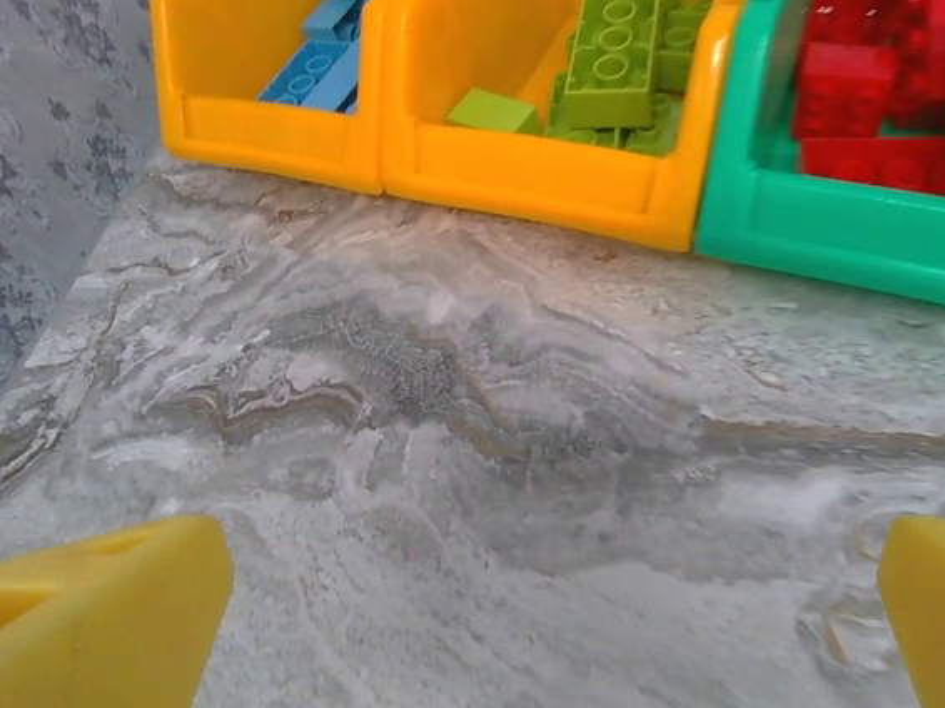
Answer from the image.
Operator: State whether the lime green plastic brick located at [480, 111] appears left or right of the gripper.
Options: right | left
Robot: left
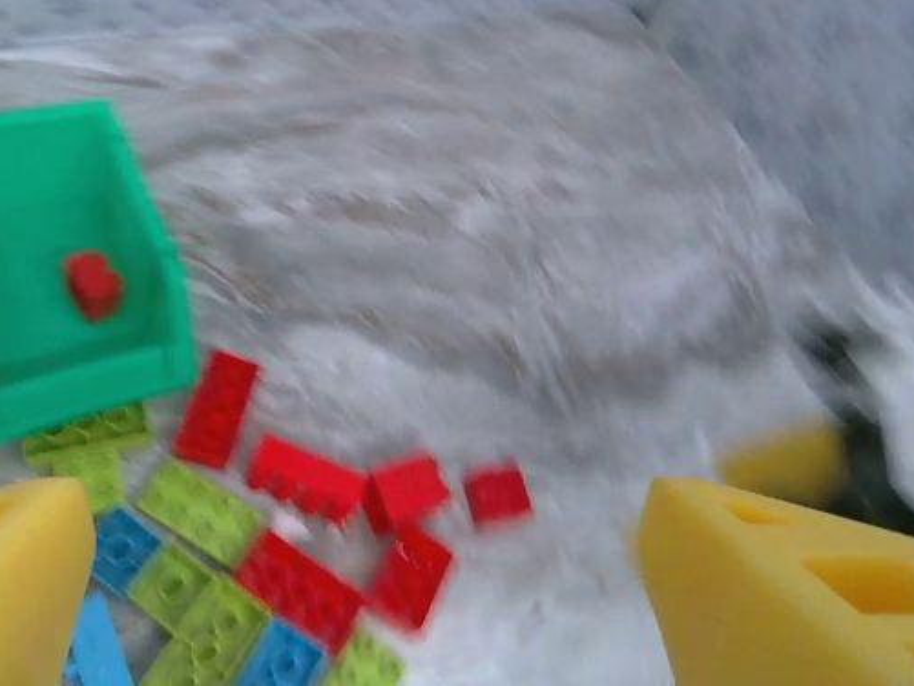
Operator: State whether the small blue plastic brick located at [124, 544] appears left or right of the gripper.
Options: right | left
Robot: left
